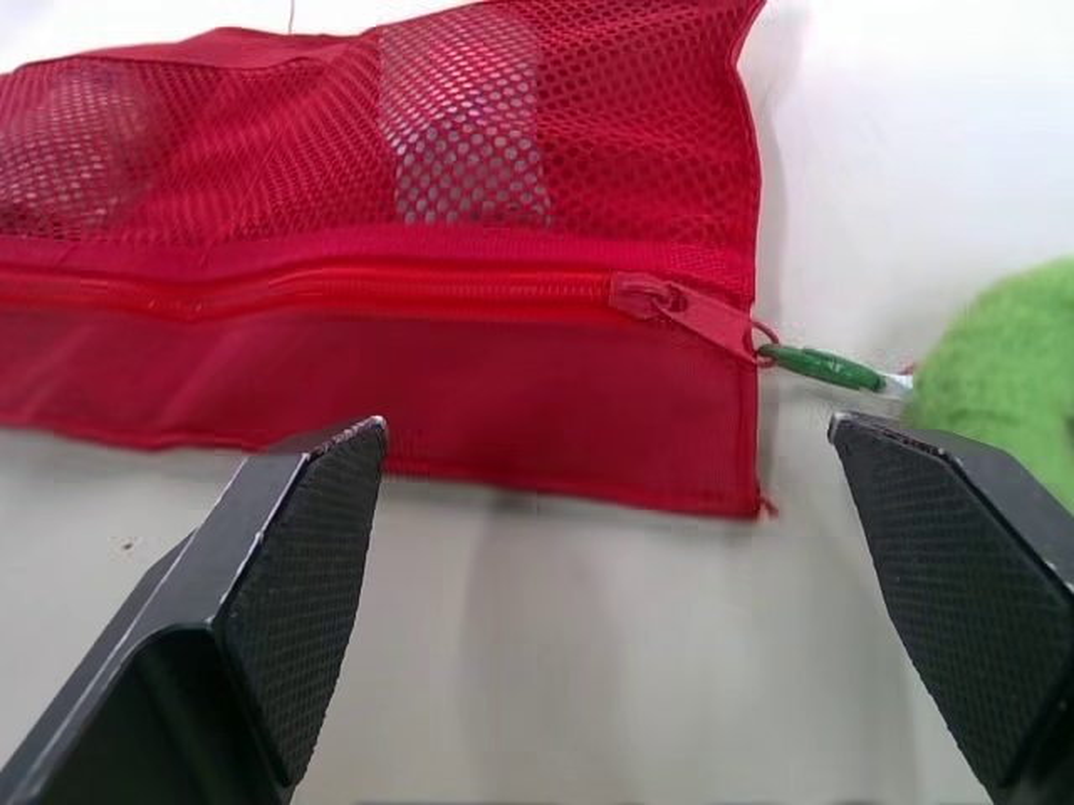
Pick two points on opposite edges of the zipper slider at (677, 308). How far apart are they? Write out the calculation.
Real span ≈ 2.7 cm
Edges: (612, 283), (751, 337)
Span in pixels = sqrt((751 - 612)^2 + (337 - 283)^2) = 149 px
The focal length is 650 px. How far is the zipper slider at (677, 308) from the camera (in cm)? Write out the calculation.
Depth = focal length * real span / span in pixels = 650 * 2.7 / 149 = 11.8 cm
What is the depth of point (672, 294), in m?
0.12
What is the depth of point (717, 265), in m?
0.13
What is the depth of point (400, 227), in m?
0.14
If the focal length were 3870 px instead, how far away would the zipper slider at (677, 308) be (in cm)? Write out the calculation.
Depth = focal length * real span / span in pixels = 3870 * 2.7 / 149 = 70.1 cm
